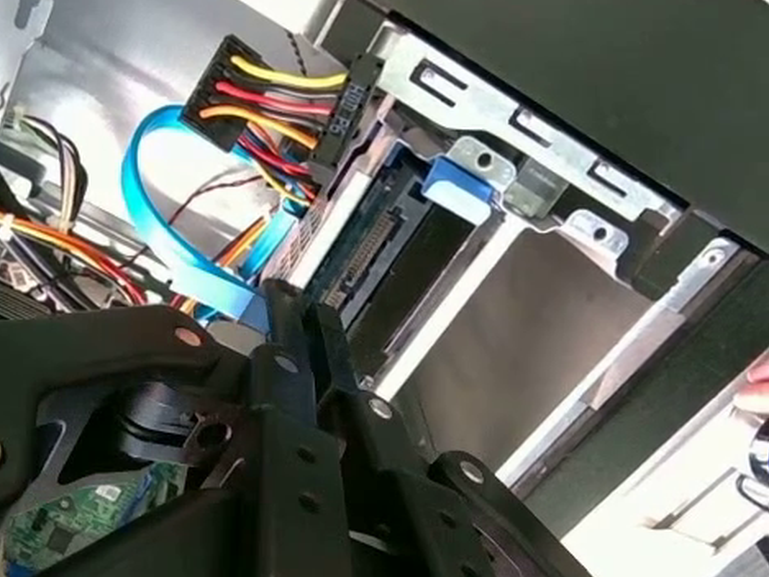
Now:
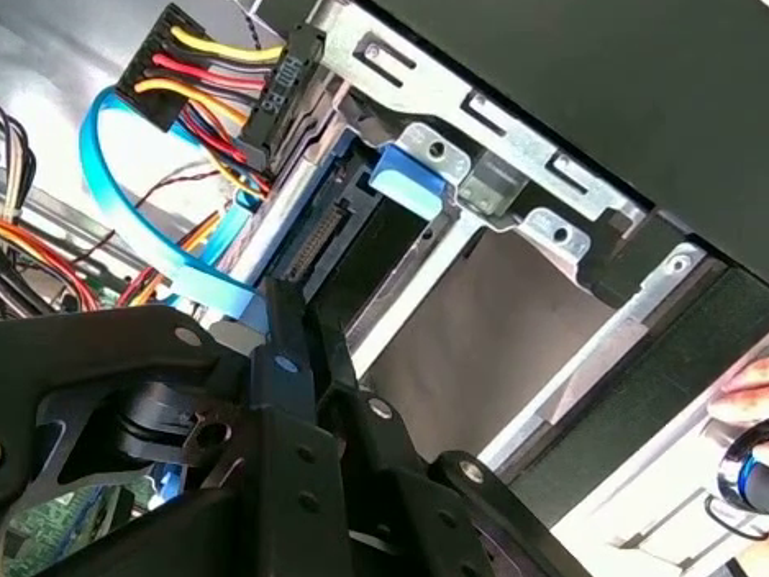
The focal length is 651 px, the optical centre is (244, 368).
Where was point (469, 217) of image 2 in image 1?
[514, 220]
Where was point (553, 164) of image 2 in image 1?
[594, 171]
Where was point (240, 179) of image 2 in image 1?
[286, 188]
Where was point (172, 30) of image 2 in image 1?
[232, 59]
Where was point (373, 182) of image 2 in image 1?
[425, 192]
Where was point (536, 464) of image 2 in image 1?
[582, 447]
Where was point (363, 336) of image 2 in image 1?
[415, 332]
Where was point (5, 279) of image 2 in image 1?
[63, 288]
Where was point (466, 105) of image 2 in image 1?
[513, 121]
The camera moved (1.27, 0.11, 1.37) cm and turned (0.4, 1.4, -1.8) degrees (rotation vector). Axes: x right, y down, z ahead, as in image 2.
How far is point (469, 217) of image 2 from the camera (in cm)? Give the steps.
Match in image 1: (514, 220)
Lens distortion: small
Without the rotation = (514, 220) rotated by (-0.4, -1.4, 1.8) degrees = (500, 234)
Parallax in x = 500 - 469 = 31 px
Pixels from centre = 500 - 244 = 256 px
Depth = (focal length * move right - pixels from centre * move ahead) / parallax = (651 * 1.27 - 256 * 1.37) / 31 = (826.77 - 350.72) / 31 = 476.05 / 31 = 15.4 cm
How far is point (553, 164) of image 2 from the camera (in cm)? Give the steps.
Match in image 1: (594, 171)
Lens distortion: small
Without the rotation = (594, 171) rotated by (-0.4, -1.4, 1.8) degrees = (579, 189)
Parallax in x = 579 - 553 = 26 px
Pixels from centre = 579 - 244 = 335 px
Depth = (focal length * move right - pixels from centre * move ahead) / parallax = (651 * 1.27 - 335 * 1.37) / 26 = (826.77 - 458.95) / 26 = 367.82 / 26 = 14.1 cm
